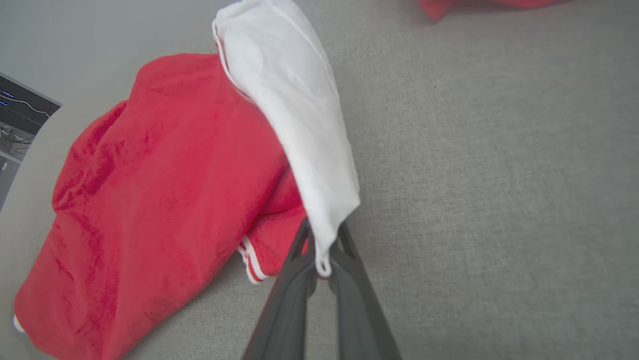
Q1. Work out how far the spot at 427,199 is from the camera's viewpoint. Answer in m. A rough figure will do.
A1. Approximately 0.13 metres

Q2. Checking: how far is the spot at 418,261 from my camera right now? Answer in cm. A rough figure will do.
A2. Approximately 13 centimetres

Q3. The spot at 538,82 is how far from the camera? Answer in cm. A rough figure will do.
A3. Approximately 13 centimetres

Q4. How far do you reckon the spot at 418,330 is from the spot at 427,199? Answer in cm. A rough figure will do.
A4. Approximately 6 centimetres

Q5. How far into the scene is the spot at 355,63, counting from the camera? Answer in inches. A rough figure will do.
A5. Approximately 7 inches

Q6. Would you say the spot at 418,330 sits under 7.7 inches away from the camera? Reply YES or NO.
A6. YES

